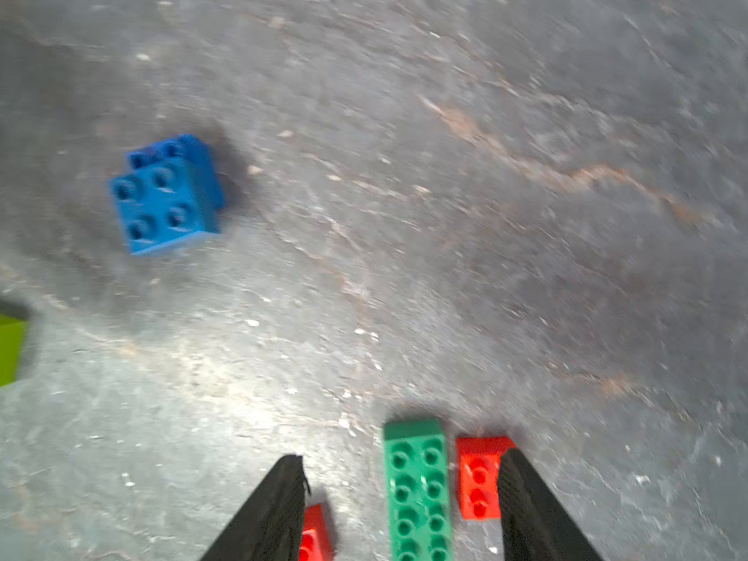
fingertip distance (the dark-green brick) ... 107mm.
